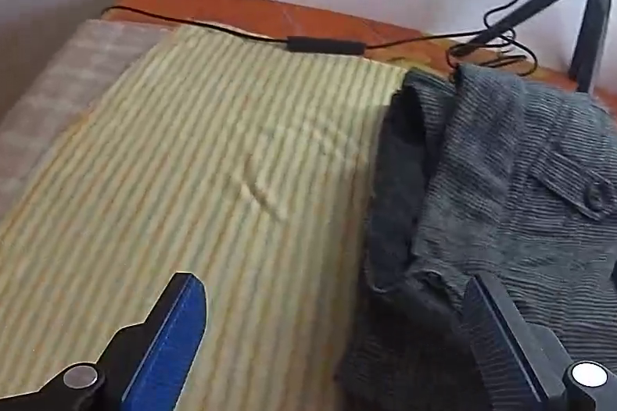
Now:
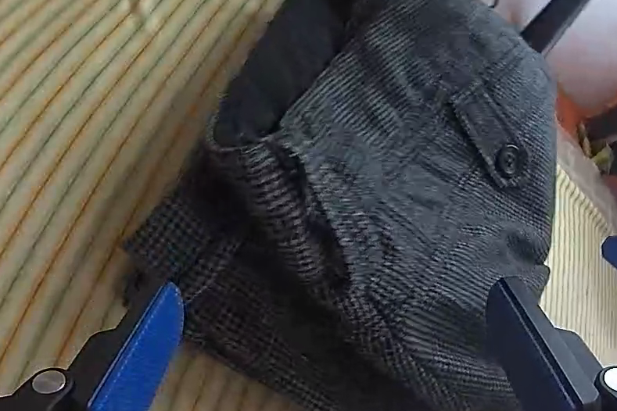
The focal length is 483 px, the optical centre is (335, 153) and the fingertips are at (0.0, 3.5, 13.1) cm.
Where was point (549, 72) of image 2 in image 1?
[602, 101]
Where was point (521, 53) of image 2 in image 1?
[572, 104]
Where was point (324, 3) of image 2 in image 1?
[405, 140]
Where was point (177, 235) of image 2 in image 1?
[372, 359]
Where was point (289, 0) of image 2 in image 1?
[379, 148]
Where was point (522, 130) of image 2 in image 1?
[597, 167]
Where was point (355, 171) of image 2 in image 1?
[480, 263]
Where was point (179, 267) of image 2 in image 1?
[381, 380]
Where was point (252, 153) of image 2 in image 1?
[406, 285]
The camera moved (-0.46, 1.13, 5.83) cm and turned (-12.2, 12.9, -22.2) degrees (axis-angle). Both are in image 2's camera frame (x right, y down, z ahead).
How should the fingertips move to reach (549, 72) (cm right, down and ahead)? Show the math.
Match in image 1: (602, 101)
Lens distortion: too large to triangulate
Depth ≈ 29.9 cm
Right of the camera ≈ 14.4 cm
Down from the camera ≈ -5.5 cm
From the fingertips = (right, down, depth) - fingertips = (14.4, -5.5, 29.9) - (0.0, 3.5, 13.1) = (14.4, -9.0, 16.8) cm
Between the fingers? no
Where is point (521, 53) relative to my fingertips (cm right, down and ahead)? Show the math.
Match in image 1: (572, 104)
Lens distortion: too large to triangulate
Depth ≈ 27.5 cm
Right of the camera ≈ 11.4 cm
Down from the camera ≈ -6.1 cm
From the fingertips = (right, down, depth) - fingertips = (11.4, -6.1, 27.5) - (0.0, 3.5, 13.1) = (11.4, -9.6, 14.4) cm
Between the fingers? no
